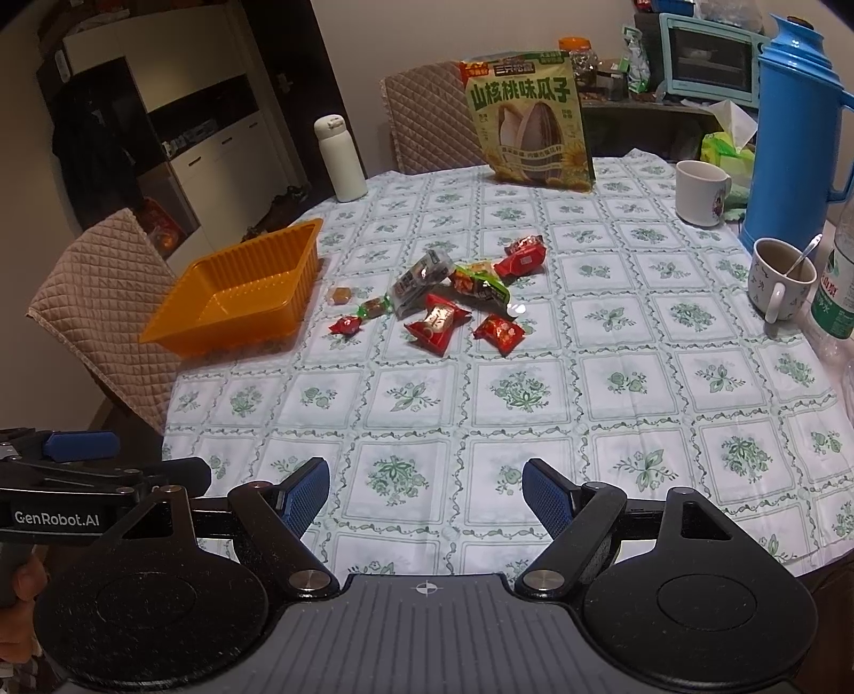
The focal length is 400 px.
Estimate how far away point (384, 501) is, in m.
0.311
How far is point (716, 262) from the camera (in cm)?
40.7
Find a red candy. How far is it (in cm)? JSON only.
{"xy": [496, 329], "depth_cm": 38.9}
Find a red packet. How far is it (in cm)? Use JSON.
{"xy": [434, 331], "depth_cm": 40.3}
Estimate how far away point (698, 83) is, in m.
0.798
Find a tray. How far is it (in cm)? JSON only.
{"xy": [247, 292], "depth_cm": 60.1}
